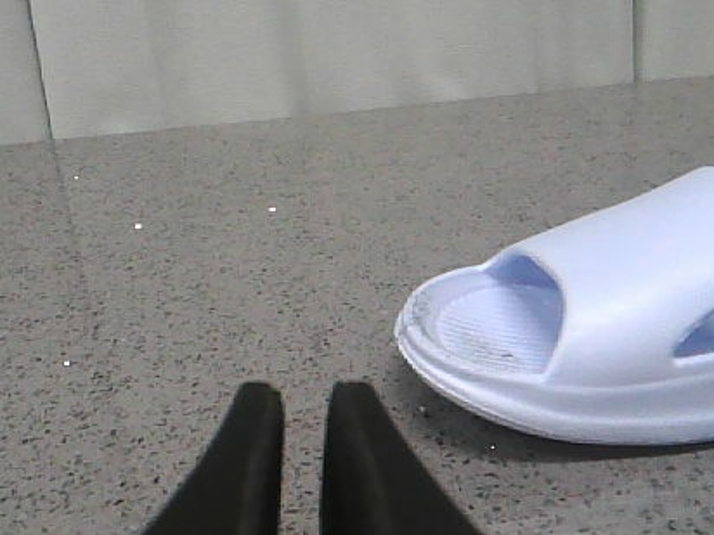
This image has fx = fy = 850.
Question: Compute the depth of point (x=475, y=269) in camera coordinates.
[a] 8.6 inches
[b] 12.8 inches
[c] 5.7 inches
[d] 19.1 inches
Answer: b

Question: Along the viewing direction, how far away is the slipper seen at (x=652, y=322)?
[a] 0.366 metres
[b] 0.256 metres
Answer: b

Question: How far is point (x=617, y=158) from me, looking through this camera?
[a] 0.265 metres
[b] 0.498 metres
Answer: b

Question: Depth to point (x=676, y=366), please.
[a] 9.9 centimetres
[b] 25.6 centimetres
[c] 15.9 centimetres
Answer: b

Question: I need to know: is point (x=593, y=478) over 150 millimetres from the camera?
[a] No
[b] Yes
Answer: b

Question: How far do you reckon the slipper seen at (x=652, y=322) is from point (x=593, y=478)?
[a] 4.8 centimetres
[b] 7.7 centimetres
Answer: a

